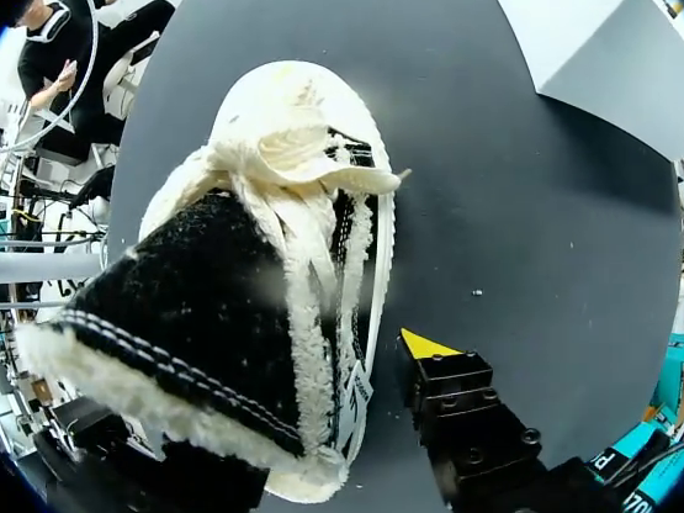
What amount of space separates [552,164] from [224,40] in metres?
0.293

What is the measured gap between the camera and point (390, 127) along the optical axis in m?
0.144

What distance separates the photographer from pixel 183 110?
163 millimetres

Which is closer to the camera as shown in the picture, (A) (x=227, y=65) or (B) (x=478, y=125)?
(B) (x=478, y=125)

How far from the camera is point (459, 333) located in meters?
0.143

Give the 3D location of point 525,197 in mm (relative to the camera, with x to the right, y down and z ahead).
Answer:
(119, -36, 135)

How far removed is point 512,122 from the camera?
133mm

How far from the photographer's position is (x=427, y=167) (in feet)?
0.467

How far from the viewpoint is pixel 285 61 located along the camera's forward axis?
0.494 ft

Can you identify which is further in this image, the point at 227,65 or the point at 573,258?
the point at 227,65

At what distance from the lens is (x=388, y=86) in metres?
0.143

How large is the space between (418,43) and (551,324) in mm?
227

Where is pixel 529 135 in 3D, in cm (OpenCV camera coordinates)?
(13.1, -8.3, 13.2)

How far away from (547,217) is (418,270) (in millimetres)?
100

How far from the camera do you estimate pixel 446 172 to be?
0.463ft

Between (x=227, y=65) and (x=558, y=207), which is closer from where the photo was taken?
(x=558, y=207)

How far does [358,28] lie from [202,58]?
0.143 meters

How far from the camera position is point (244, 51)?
0.155 meters

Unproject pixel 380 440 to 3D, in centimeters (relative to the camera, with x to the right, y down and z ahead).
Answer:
(2.5, 13.3, 15.1)

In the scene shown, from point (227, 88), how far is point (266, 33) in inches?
2.45

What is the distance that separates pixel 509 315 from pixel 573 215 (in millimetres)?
89
